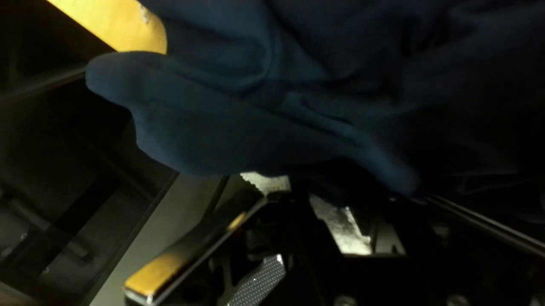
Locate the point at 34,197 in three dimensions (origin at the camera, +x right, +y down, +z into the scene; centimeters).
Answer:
(-73.5, 13.4, 96.2)

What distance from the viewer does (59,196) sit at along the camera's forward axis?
100.7cm

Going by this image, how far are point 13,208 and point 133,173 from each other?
1.125 ft

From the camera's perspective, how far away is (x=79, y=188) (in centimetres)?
104.1

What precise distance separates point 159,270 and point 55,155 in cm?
112.3

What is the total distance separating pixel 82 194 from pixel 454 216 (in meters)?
1.18

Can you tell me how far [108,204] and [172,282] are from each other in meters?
1.15

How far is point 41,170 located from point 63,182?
0.07 m

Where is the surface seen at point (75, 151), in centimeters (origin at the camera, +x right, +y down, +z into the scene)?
(-65.5, -0.9, 103.3)

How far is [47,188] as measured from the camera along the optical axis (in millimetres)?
984

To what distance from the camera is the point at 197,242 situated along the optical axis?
0.331 ft

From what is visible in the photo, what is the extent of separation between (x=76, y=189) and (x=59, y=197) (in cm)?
5.0

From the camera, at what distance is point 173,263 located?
3.63 inches

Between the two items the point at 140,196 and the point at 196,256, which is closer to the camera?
the point at 196,256

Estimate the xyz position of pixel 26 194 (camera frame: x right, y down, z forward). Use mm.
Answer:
(-747, 123, 947)

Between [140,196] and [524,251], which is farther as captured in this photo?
[140,196]

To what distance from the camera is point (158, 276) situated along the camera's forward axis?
8.7cm

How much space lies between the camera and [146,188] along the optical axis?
3.781ft

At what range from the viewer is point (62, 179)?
1012 millimetres

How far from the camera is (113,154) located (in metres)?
1.10
